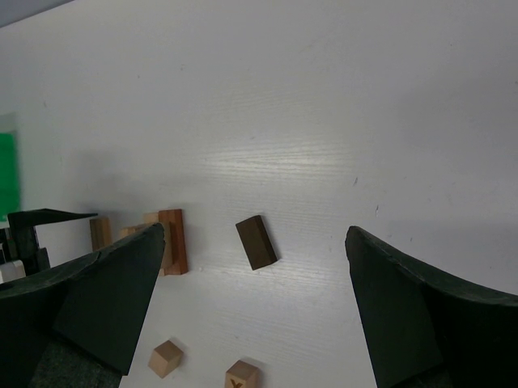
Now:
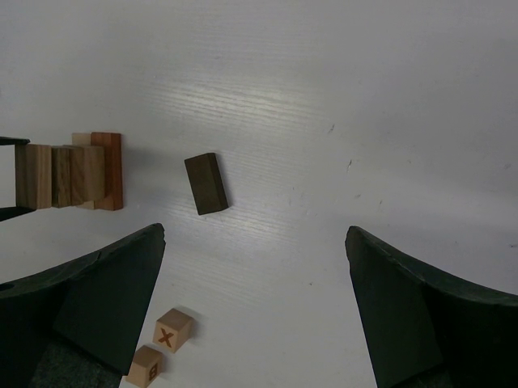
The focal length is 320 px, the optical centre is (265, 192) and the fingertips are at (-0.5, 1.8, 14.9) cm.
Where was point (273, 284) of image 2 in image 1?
[327, 327]
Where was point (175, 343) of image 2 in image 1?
out of view
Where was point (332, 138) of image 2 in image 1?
[357, 189]
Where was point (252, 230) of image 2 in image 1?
[300, 278]
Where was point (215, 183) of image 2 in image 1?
[263, 241]
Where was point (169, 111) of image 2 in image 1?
[219, 186]
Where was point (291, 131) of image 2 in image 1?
[322, 188]
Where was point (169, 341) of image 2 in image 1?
out of view
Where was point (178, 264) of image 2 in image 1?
[240, 317]
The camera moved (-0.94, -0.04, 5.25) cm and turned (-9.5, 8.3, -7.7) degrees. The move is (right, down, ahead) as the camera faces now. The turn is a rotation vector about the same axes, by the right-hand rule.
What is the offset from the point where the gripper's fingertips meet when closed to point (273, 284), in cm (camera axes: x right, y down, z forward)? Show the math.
In image 1: (327, 327)
Lens distortion: small, but there's too little parallax to triangulate reliably
Depth by eye ≈ 33.0 cm
Right of the camera = (x − centre x) × depth ÷ focal length = (273 − 265) × 33.0 ÷ 320 = 0.8 cm
Down from the camera = (y − centre y) × depth ÷ focal length = (284 − 192) × 33.0 ÷ 320 = 9.5 cm
Offset = (right, down, depth) − fingertips = (0.8, 9.5, 33.0) − (-0.5, 1.8, 14.9) = (1.3, 7.7, 18.1) cm
Between the fingers? no
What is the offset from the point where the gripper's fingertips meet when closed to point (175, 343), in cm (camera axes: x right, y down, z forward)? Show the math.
In image 1: out of view, so can't triangulate
Depth by eye ≈ 34.6 cm
Right of the camera ≈ -9.9 cm
Down from the camera ≈ 16.6 cm
Offset = (right, down, depth) − fingertips = (-9.9, 16.6, 34.6) − (-0.5, 1.8, 14.9) = (-9.4, 14.8, 19.7) cm
Between the fingers? no
